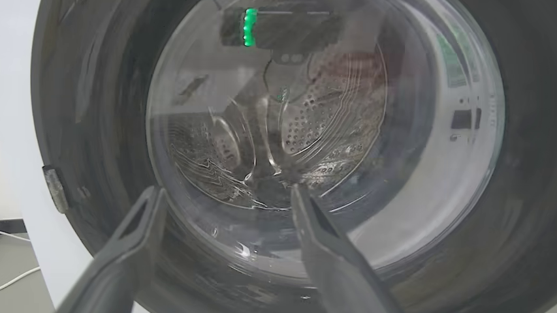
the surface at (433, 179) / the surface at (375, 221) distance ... 9 centimetres
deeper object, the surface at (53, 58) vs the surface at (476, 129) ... The surface at (476, 129)
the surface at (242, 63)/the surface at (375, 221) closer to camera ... The surface at (242, 63)
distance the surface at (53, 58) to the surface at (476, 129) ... 44 centimetres
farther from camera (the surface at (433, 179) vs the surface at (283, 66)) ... The surface at (433, 179)
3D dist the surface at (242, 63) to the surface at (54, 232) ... 28 centimetres
